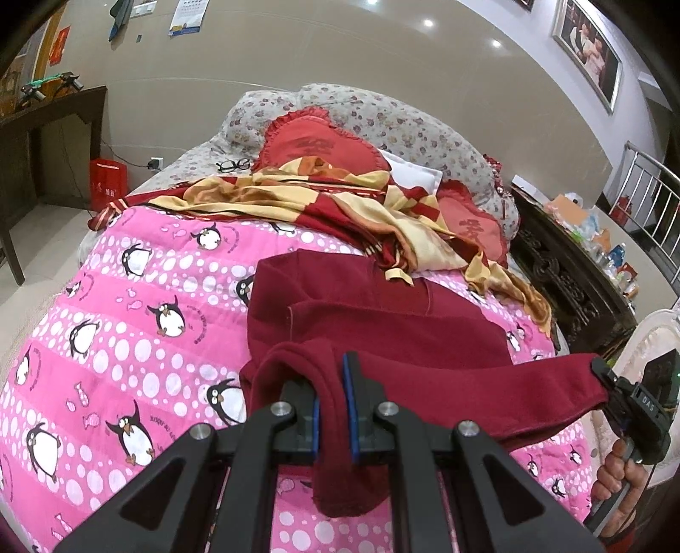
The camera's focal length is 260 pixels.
1. Less than 13 centimetres between the lens and the penguin quilt at 140,323?
Options: Yes | No
No
2. How far is pixel 129,216 from me, looking through this camera?
Options: 112.0 centimetres | 30.5 centimetres | 58.5 centimetres | 15.9 centimetres
30.5 centimetres
3. Distance, the penguin quilt at 140,323 to pixel 129,216?
Options: 20.1 centimetres | 13.4 centimetres | 9.0 centimetres
20.1 centimetres
4. How far back is pixel 533,345 relative to pixel 387,304, as seen by the camera?
Options: 26.4 centimetres | 18.2 centimetres
18.2 centimetres
5. What's the as-the-crow-flies distance from pixel 450,158 to pixel 387,304?
Options: 126.0 centimetres | 189.8 centimetres | 285.9 centimetres | 83.6 centimetres
83.6 centimetres
